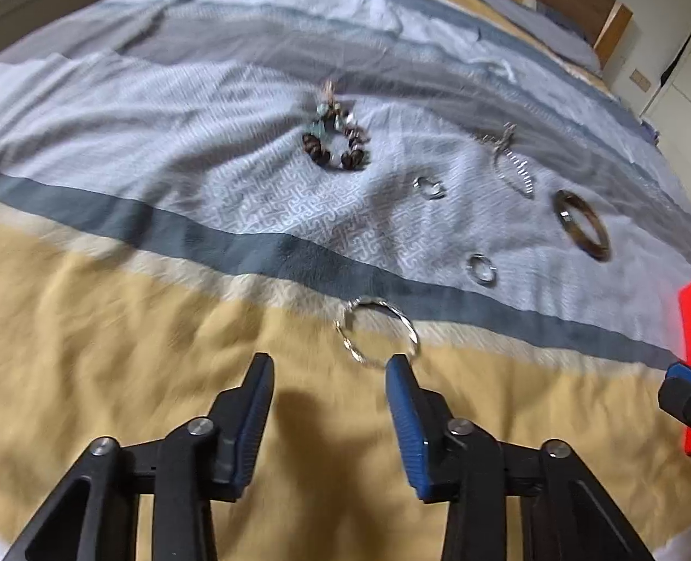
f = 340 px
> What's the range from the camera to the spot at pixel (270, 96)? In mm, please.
approx. 228mm
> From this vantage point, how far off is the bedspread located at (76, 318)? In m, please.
approx. 0.118m
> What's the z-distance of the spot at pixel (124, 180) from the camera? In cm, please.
approx. 15.6cm
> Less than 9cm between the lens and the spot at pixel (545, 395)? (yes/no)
no
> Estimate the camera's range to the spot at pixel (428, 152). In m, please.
approx. 0.237m
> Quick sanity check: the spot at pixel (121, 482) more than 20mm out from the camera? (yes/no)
yes
